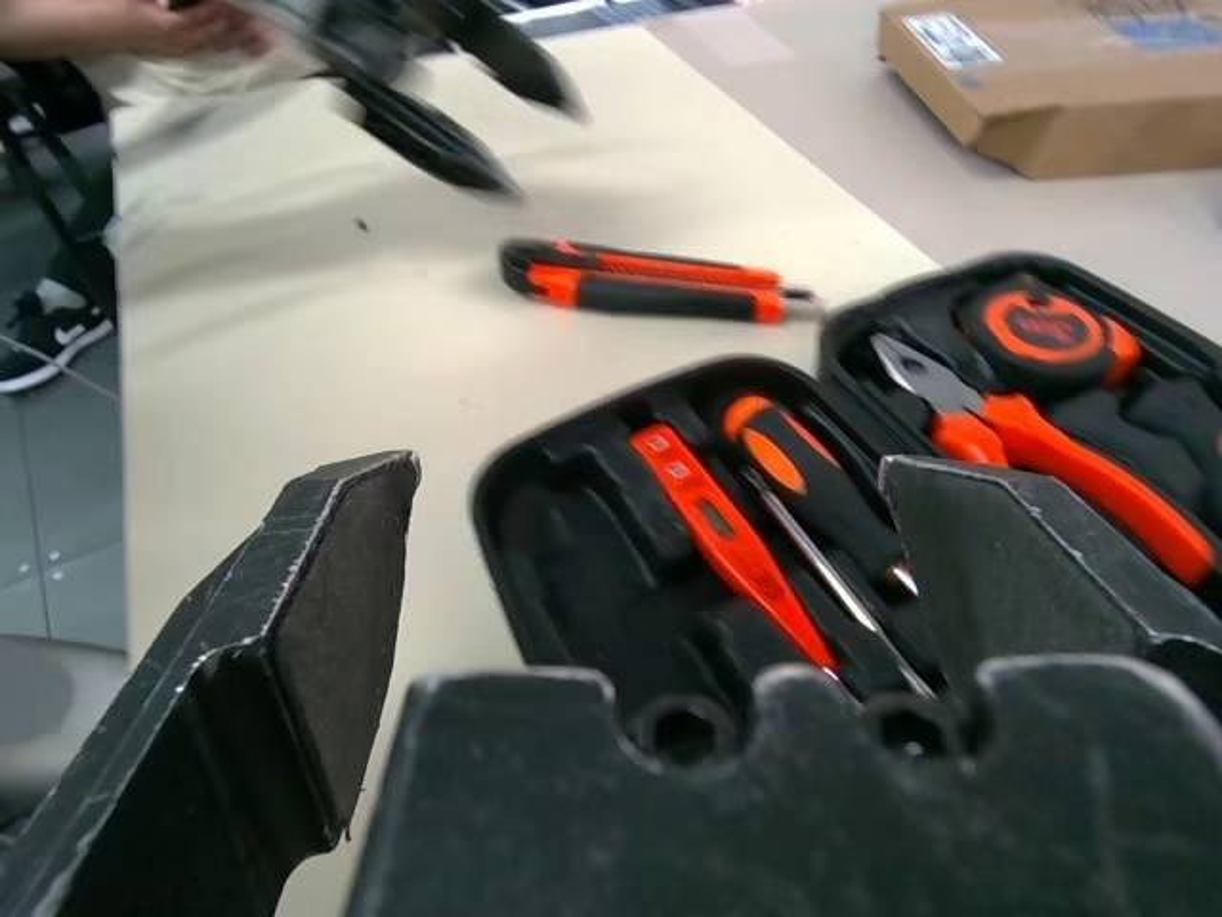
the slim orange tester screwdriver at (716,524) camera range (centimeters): 25
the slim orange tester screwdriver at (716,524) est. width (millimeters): 19
